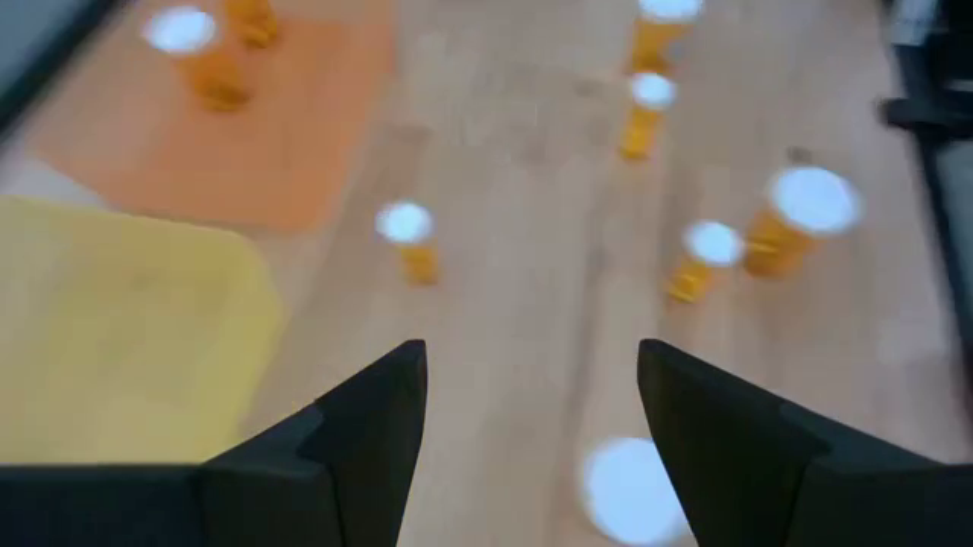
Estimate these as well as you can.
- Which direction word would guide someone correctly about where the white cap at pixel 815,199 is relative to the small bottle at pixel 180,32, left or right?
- right
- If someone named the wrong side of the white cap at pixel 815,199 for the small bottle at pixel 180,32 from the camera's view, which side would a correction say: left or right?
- left
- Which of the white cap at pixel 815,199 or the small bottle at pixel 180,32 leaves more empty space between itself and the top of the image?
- the white cap
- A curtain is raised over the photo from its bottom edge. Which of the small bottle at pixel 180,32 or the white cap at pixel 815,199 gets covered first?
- the white cap
